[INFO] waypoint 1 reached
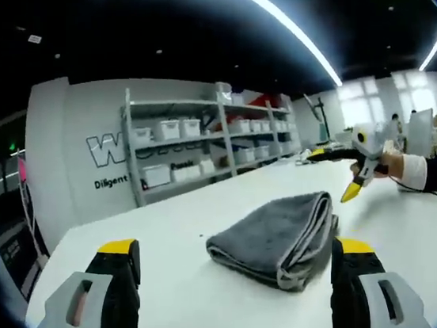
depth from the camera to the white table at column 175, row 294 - 18.3 cm.
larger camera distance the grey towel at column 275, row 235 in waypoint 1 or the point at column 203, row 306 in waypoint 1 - The grey towel at column 275, row 235 in waypoint 1.
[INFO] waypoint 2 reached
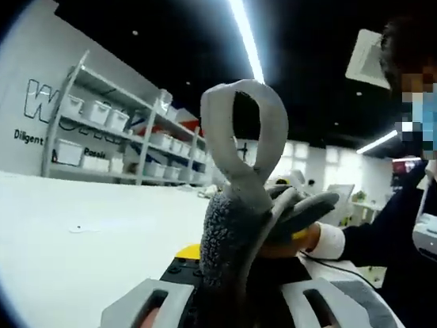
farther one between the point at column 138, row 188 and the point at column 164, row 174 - The point at column 164, row 174.
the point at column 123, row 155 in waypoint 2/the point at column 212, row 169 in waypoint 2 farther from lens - The point at column 212, row 169 in waypoint 2.
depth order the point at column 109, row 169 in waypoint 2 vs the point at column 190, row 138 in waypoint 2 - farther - The point at column 190, row 138 in waypoint 2.
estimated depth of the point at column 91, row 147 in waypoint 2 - 207.3 cm.
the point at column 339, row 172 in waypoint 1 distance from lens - 62.4 cm.
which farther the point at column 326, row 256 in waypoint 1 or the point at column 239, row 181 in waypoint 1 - The point at column 239, row 181 in waypoint 1.
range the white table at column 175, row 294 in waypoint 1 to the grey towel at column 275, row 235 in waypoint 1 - 17.5 cm.
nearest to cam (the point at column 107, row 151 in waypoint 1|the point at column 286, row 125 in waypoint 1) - The point at column 107, row 151 in waypoint 1.
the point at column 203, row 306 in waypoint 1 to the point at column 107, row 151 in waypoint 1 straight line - 251.9 cm.
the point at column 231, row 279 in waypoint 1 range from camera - 20.4 cm.
